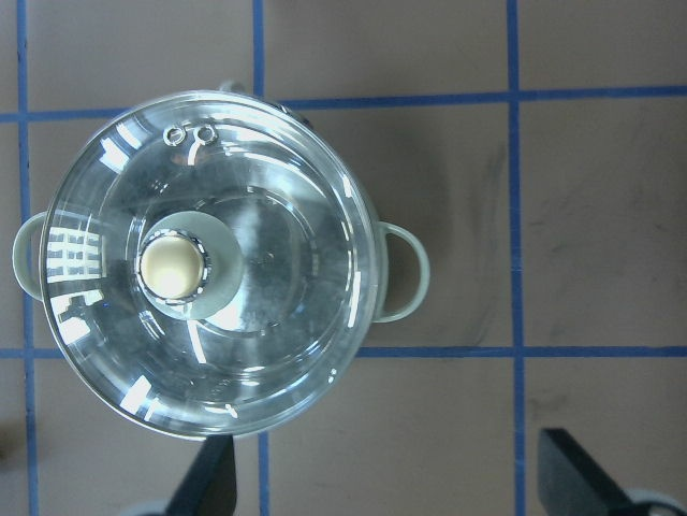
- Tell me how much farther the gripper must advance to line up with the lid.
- The lid: 0.147 m.
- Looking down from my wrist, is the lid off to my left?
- Yes
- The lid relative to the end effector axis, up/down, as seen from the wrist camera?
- You need 0.035 m up.
